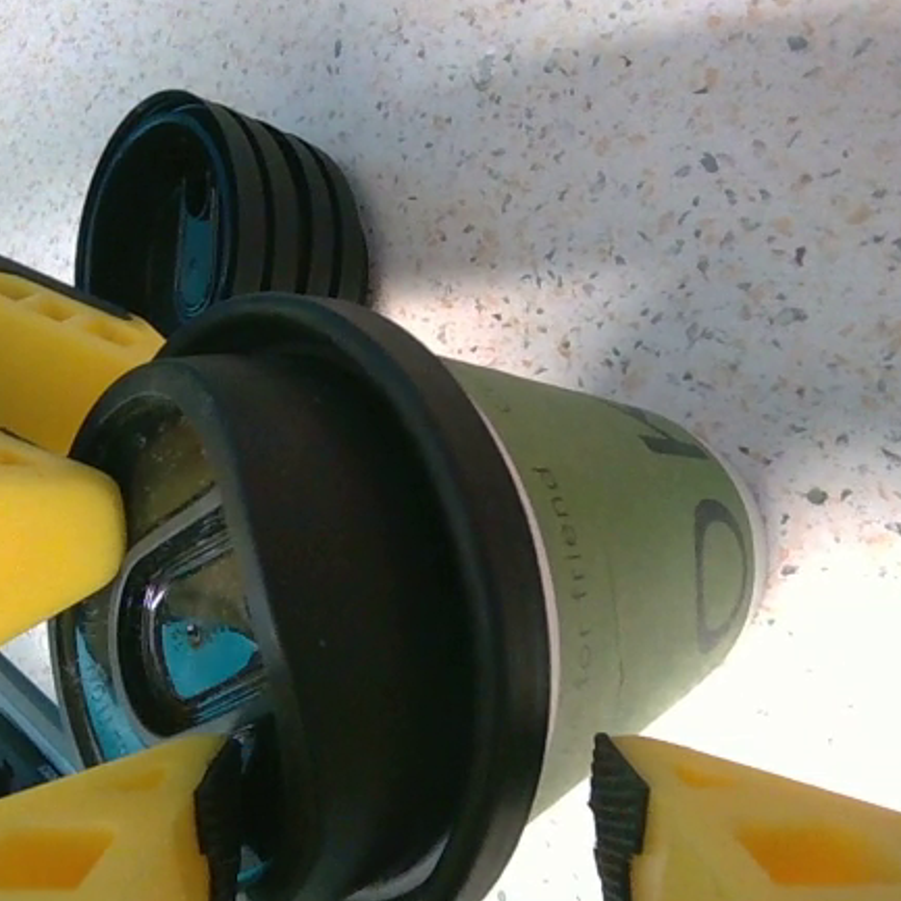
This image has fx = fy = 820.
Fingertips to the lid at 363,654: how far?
0.8 inches
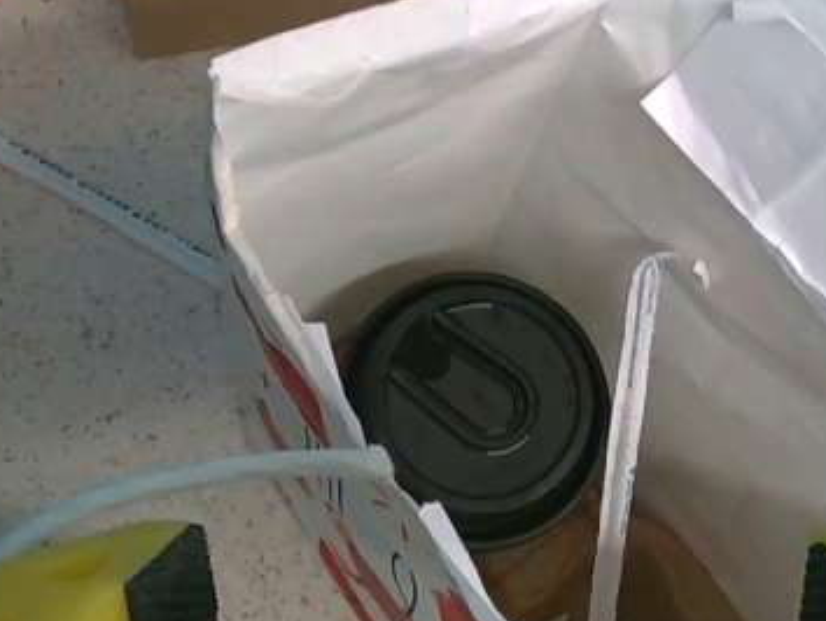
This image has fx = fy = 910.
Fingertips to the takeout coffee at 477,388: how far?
7.5 inches
